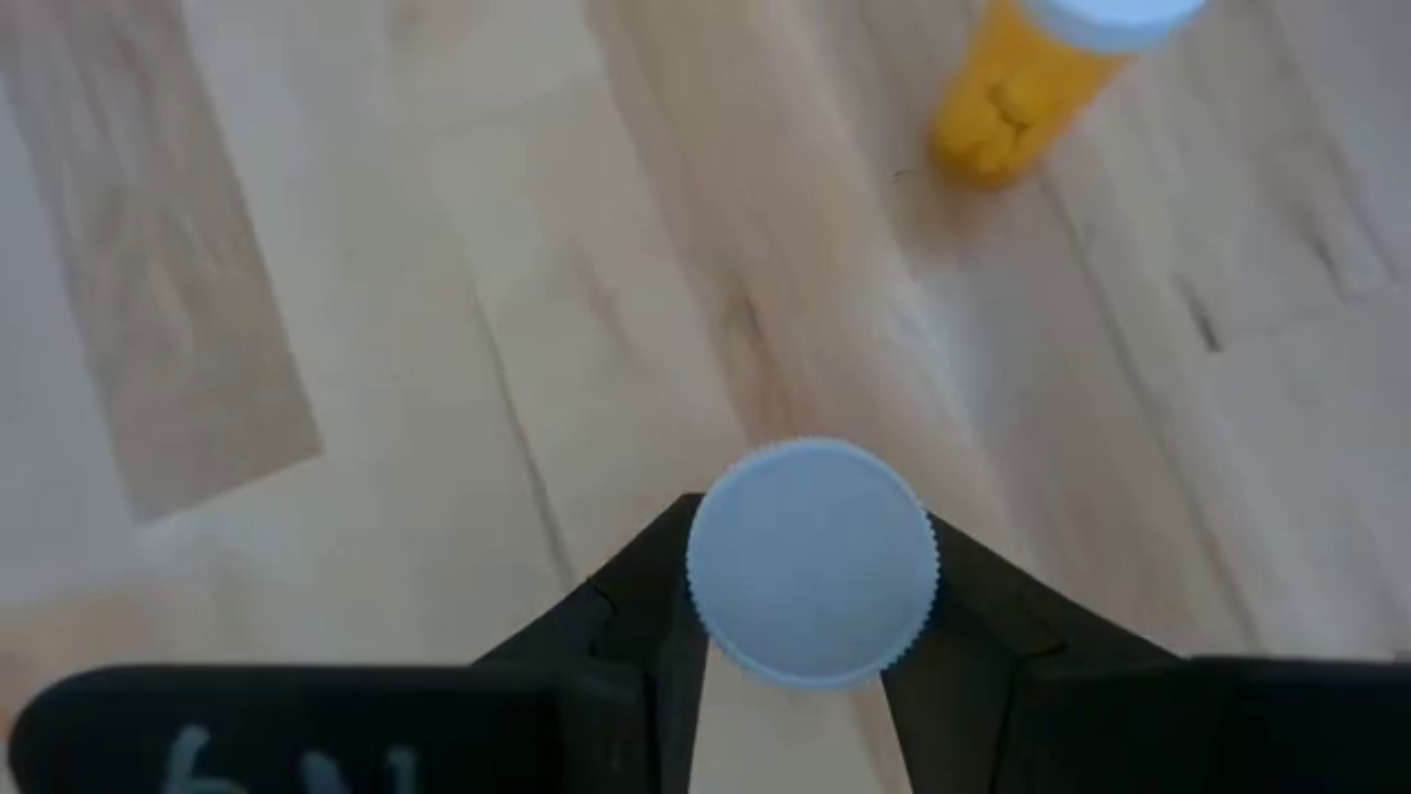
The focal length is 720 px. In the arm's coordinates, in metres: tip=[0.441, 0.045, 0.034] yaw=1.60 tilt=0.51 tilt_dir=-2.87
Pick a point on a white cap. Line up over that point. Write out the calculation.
White cap: at (810, 550)
Spot straight below the gripper: (783, 521)
Gap right in the picture ≈ 0.004 m
Gap up in the picture ≈ -0.002 m
Picture right, in the arm's axes = (cos(yaw), sin(yaw)) = (cos(1.60), sin(1.60)) = (-0.029, 1.000)
Picture up, in the arm's axes = (-sin(yaw), cos(yaw)) = (-1.000, -0.029)
Move = gap right · picture right + gap up · picture up = 0.004 · (-0.029, 1.000) + (-0.002) · (-1.000, -0.029) = (0.002, 0.004) m
New position = tip + move = (0.441, 0.045) + (0.002, 0.004) = (0.443, 0.049) m
Distance to move = √(0.002² + 0.004²) = 0.004 m
Lined up before the move (within 0.02 m)? 0.004 < 0.02, so yes
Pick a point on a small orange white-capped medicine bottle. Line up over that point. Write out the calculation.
Small orange white-capped medicine bottle: at (1054, 45)
Spot straight below the gripper: (783, 521)
Gap right in the picture ≈ 0.038 m
Gap up in the picture ≈ 0.064 m
Picture right, in the arm's axes = (cos(yaw), sin(yaw)) = (cos(1.60), sin(1.60)) = (-0.029, 1.000)
Picture up, in the arm's axes = (-sin(yaw), cos(yaw)) = (-1.000, -0.029)
Move = gap right · picture right + gap up · picture up = 0.038 · (-0.029, 1.000) + 0.064 · (-1.000, -0.029) = (-0.065, 0.036) m
New position = tip + move = (0.441, 0.045) + (-0.065, 0.036) = (0.376, 0.081) m
Distance to move = √((-0.065)² + 0.036²) = 0.074 m
Lined up before the move (within 0.02 m)? 0.074 ≥ 0.02, so no
